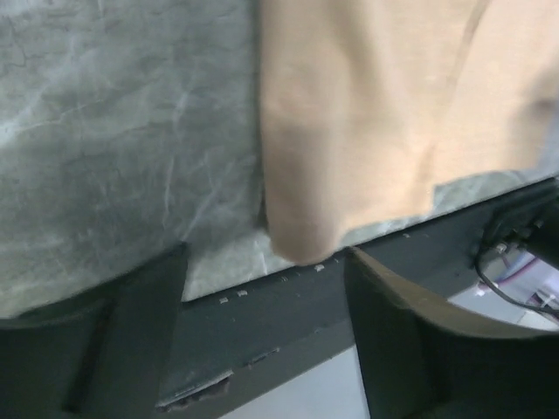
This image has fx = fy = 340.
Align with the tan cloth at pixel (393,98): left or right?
right

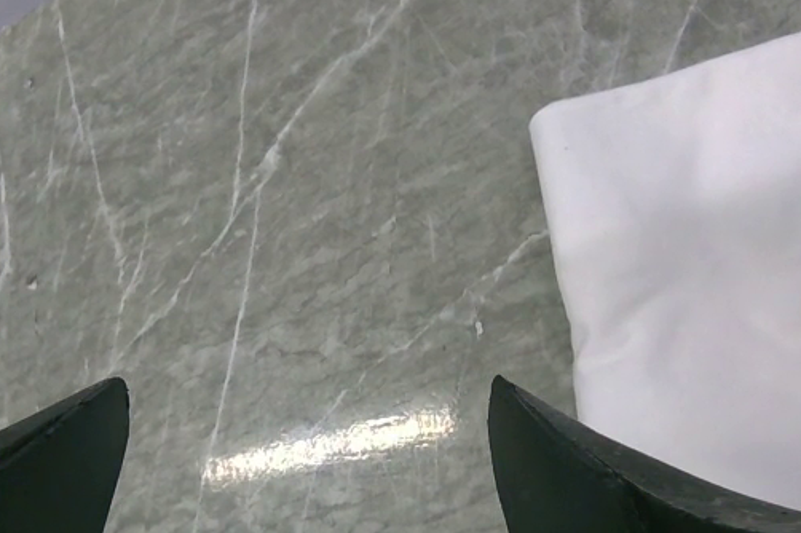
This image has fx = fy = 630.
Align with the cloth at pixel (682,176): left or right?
right

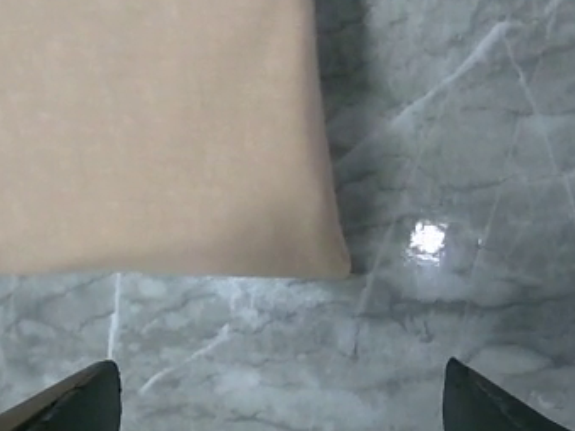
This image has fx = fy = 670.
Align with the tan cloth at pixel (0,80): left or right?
left

